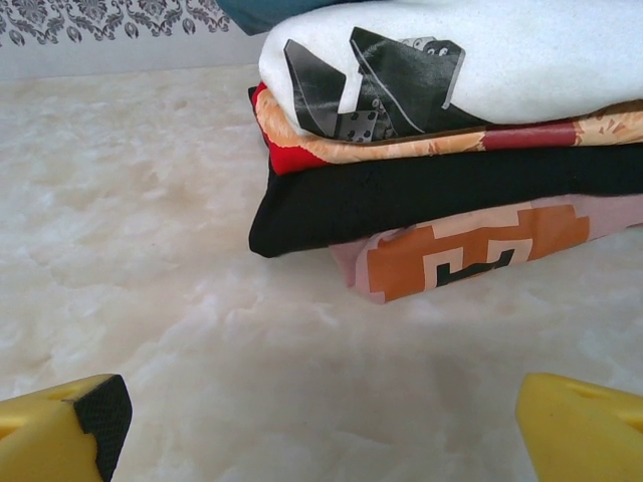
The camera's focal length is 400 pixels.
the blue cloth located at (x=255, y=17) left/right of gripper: left
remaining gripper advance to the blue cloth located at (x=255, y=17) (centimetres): 18.0
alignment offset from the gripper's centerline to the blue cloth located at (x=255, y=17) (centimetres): left by 3.6 and up by 9.1
